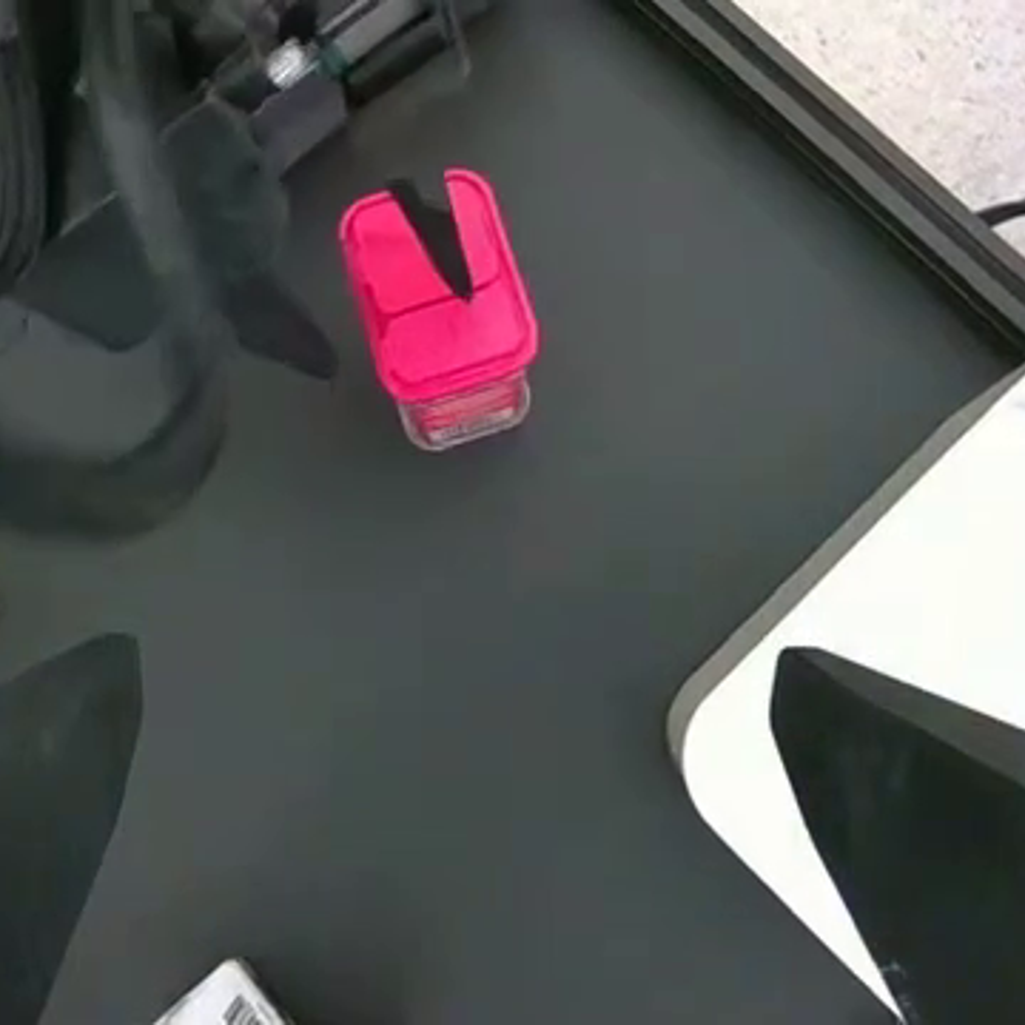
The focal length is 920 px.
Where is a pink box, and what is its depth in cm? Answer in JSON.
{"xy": [454, 345], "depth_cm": 27.7}
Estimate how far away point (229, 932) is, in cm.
33.9
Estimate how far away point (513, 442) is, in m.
0.350
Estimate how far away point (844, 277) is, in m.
0.342
